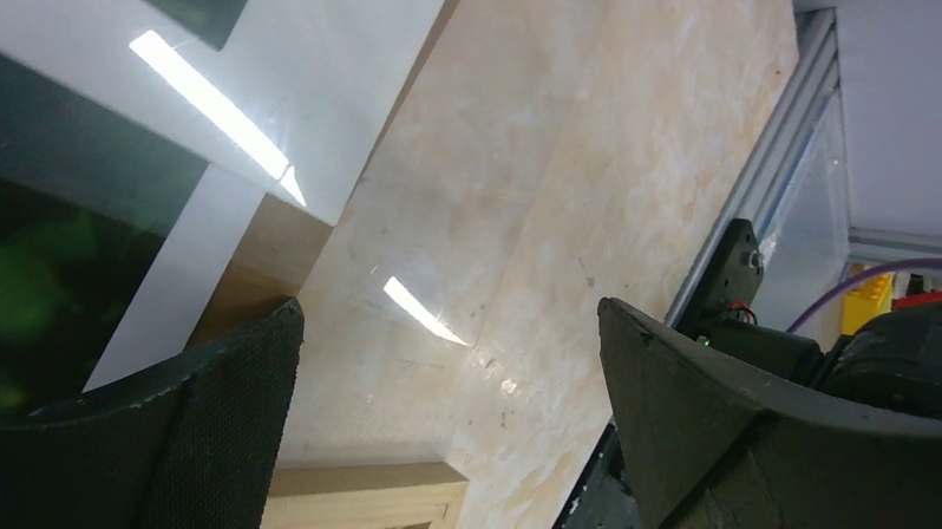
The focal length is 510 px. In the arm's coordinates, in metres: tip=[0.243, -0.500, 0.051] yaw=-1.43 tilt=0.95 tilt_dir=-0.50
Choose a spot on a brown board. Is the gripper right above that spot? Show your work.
Brown board: at (277, 258)
Spot straight below the gripper: (388, 290)
Error right in the image ≈ -0.038 m
Error up in the image ≈ 0.016 m
Image right, in the arm's axes = (cos(yaw), sin(yaw)) = (cos(-1.43), sin(-1.43)) = (0.140, -0.990)
Image up, in the arm's axes = (-sin(yaw), cos(yaw)) = (0.990, 0.140)
Move = error right × image right + error up × image up = -0.038 × (0.140, -0.990) + 0.016 × (0.990, 0.140) = (0.011, 0.040) m
Goal = tip + move = (0.243, -0.500) + (0.011, 0.040) = (0.254, -0.460) m
Length of the move = √(0.011² + 0.040²) = 0.041 m
Lined up (within 0.02 m)? 0.041 ≥ 0.02, so no
